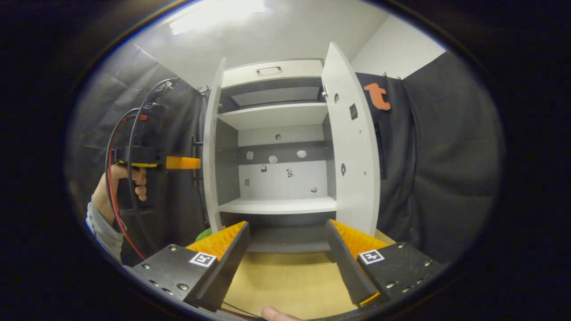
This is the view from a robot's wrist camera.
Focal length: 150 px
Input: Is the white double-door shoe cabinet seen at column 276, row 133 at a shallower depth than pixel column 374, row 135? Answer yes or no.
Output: No
